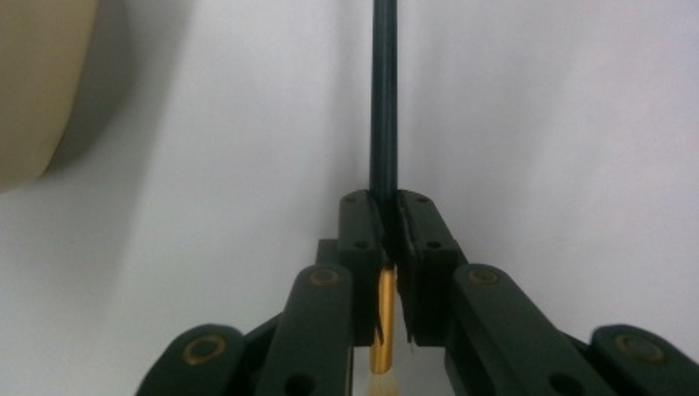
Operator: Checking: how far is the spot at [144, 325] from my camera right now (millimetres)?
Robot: ~120 mm.
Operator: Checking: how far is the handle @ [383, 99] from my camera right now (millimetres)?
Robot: ~88 mm.
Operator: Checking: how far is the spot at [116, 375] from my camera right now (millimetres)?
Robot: ~122 mm.
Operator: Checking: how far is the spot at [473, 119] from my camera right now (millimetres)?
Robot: ~120 mm.
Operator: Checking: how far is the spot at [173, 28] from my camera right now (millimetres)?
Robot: ~111 mm.
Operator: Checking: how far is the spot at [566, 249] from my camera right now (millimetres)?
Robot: ~127 mm.
